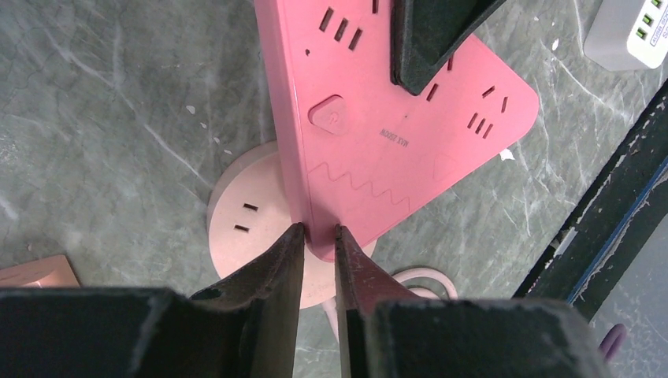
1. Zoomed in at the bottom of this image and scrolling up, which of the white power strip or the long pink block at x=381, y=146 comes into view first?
The long pink block.
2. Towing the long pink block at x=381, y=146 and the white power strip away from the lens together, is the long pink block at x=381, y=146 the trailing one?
Yes.
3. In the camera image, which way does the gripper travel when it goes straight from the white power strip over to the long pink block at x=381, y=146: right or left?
Left.
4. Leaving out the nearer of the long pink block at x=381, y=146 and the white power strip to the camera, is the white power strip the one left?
Yes.
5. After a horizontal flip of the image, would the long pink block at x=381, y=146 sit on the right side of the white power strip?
Yes.
